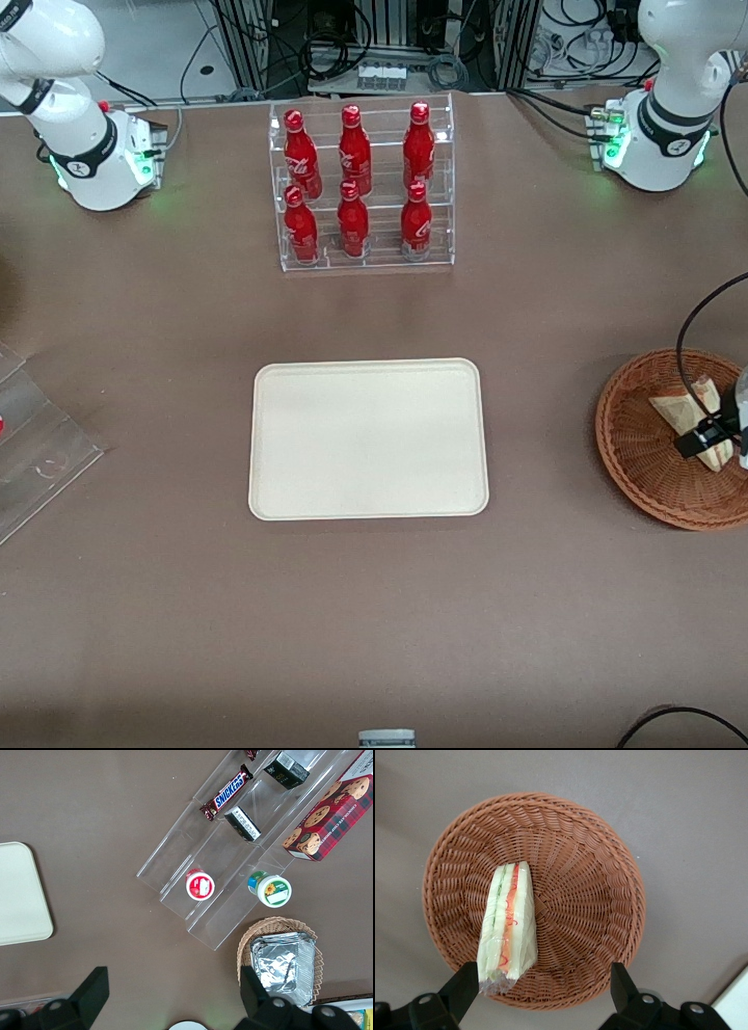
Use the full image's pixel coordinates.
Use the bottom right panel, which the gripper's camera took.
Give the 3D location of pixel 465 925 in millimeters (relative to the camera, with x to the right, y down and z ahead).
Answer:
(-150, 50, 348)

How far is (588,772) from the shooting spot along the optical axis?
0.295 metres

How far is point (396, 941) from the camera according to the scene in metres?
0.389

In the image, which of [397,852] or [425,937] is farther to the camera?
[425,937]

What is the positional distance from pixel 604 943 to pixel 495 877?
17.7 centimetres

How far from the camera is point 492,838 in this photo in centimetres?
31.3

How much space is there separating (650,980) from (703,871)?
18.2 cm

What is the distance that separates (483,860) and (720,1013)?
0.431 meters

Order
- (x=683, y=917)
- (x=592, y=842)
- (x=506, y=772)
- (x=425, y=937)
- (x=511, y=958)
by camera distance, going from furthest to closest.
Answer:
(x=425, y=937)
(x=683, y=917)
(x=506, y=772)
(x=592, y=842)
(x=511, y=958)

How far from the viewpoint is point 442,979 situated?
1.304ft

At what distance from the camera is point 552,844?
306 mm

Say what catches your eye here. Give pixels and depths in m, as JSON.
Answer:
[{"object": "sandwich", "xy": [507, 924], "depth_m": 0.256}, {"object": "basket", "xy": [579, 854], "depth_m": 0.307}]

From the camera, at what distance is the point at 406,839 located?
1.126 feet

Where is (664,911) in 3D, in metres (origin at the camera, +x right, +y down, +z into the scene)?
(0.148, 0.026, 0.327)

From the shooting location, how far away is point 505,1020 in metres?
0.404

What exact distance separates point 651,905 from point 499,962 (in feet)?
0.728

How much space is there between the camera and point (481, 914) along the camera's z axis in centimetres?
34.4
